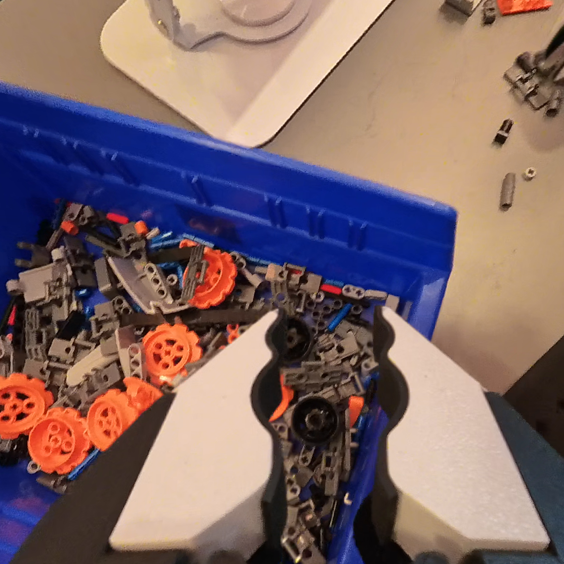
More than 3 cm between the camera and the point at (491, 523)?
yes
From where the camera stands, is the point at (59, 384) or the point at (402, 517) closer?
the point at (402, 517)
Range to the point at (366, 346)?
approximately 25.0 cm
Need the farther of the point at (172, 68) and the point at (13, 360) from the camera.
the point at (172, 68)
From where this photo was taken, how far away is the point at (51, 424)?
approximately 25.9 cm
